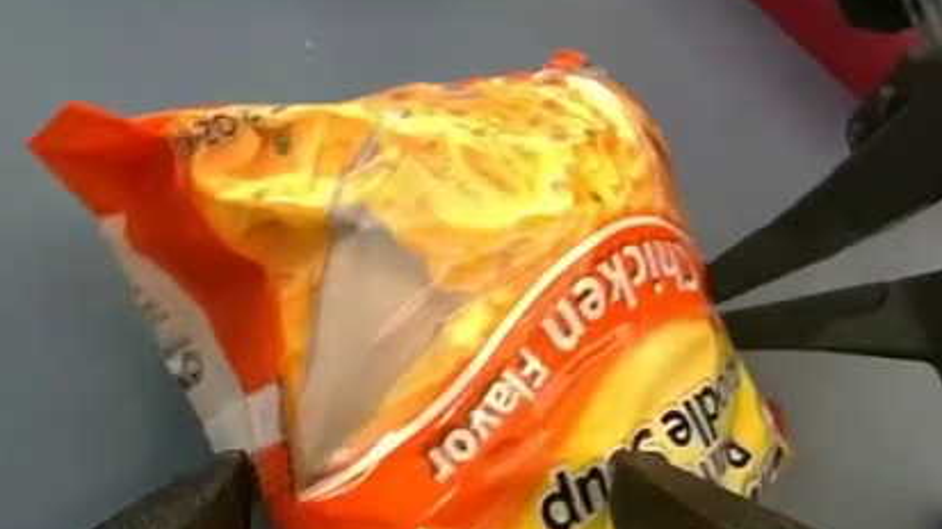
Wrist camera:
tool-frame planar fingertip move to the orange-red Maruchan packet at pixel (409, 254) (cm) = left 0.4, then up 3.4
